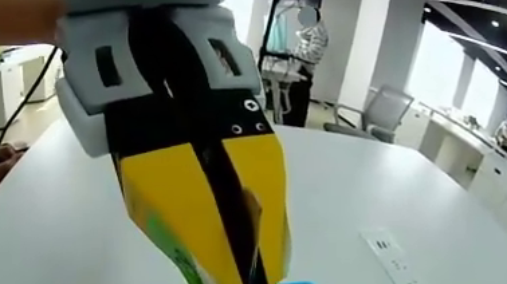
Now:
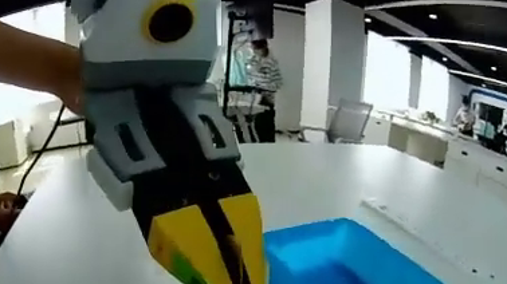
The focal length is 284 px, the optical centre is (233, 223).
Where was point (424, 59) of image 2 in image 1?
[477, 62]
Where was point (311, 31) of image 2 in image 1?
[366, 8]
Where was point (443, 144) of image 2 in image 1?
[478, 155]
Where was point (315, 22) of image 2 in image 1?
[372, 0]
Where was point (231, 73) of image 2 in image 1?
[270, 36]
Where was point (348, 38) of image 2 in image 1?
[403, 23]
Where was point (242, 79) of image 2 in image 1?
[280, 45]
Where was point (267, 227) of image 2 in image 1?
hidden
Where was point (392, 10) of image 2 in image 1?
[454, 5]
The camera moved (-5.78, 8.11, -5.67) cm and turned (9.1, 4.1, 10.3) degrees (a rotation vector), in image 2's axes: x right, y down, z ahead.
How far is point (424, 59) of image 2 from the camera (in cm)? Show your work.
Same point in image 1: (477, 62)
Lens distortion: too large to triangulate
Depth by eye ~ 414.2 cm
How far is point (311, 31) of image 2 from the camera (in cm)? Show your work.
Same point in image 1: (366, 8)
Lens distortion: too large to triangulate
Depth by eye ~ 354.3 cm
